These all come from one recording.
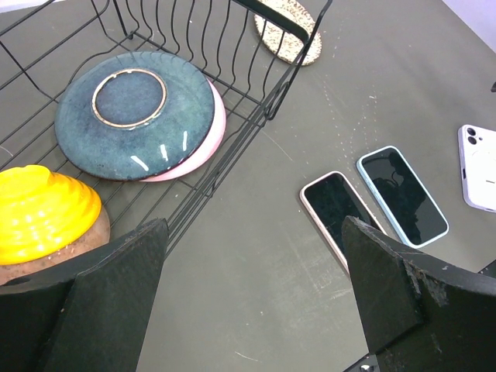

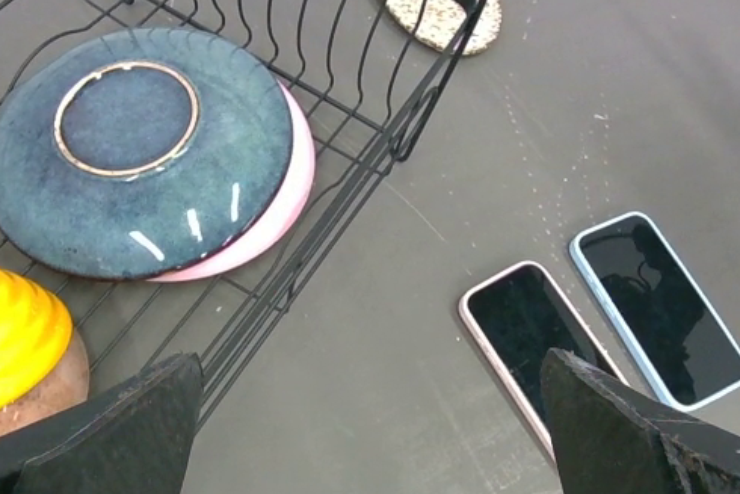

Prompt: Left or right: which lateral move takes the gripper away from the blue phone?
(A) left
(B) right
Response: A

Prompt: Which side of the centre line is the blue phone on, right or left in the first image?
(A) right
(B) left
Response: A

